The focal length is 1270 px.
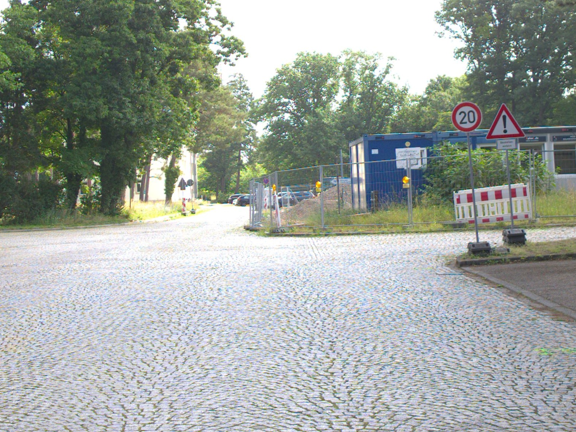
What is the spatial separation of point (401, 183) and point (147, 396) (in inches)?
1304

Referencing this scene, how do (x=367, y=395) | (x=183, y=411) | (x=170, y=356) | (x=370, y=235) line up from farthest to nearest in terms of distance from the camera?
(x=370, y=235), (x=170, y=356), (x=367, y=395), (x=183, y=411)

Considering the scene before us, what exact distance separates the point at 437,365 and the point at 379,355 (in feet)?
2.60

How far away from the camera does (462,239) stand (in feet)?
105

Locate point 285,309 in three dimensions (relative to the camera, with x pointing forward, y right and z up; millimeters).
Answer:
(15833, -35, -1160)

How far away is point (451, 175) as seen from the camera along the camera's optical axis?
4130 centimetres

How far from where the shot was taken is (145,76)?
72.3 m

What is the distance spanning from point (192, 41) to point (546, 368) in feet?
209

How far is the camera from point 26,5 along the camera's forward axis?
72.6 metres

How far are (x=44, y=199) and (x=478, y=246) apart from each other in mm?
46838

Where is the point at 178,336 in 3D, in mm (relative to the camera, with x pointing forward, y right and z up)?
(13132, -1136, -1241)

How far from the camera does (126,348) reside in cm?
1214

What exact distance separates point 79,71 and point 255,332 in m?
59.0

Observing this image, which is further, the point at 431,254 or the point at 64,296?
the point at 431,254

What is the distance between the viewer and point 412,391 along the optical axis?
9.64 m

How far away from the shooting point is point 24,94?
71.7 meters

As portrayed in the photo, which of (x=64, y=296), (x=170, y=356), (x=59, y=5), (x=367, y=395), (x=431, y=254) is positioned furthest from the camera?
(x=59, y=5)

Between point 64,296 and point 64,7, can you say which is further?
point 64,7

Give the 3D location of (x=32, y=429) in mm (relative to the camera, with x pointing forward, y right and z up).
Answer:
(8101, -1634, -1358)

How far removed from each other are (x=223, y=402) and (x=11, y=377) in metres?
2.16

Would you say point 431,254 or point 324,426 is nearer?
point 324,426

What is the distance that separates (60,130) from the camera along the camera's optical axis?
7343cm

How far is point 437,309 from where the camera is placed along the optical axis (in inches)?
623
